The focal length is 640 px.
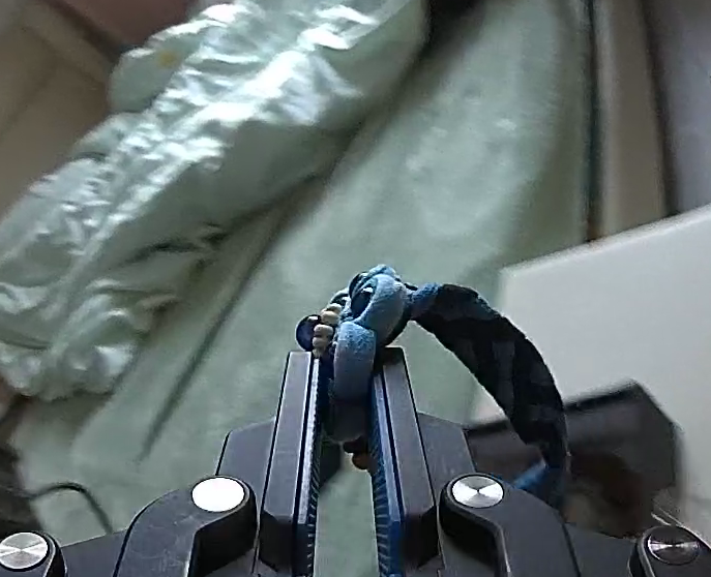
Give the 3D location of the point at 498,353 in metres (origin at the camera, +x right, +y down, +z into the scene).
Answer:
(0.031, 0.014, 0.135)

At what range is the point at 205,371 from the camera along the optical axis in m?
0.69

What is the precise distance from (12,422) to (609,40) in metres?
1.34

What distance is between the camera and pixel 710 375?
0.28 metres

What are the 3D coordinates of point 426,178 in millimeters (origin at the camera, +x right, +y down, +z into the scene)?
(67, -102, 588)

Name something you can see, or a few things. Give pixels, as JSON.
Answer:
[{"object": "blue braided bracelet", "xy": [495, 356]}]

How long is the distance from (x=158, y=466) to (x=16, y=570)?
0.62 m

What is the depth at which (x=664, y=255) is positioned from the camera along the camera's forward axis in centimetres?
34.1

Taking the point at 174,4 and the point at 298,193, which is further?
the point at 174,4

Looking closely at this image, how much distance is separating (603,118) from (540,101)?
193 millimetres

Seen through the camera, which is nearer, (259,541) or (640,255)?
(259,541)

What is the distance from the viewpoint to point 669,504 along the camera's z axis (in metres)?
0.25

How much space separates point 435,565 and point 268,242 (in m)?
0.70

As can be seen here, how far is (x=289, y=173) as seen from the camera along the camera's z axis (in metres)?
0.78

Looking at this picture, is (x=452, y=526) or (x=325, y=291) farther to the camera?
(x=325, y=291)

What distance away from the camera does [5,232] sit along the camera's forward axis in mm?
1350

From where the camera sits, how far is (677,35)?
1.07 meters

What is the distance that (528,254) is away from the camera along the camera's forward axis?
1.574 feet
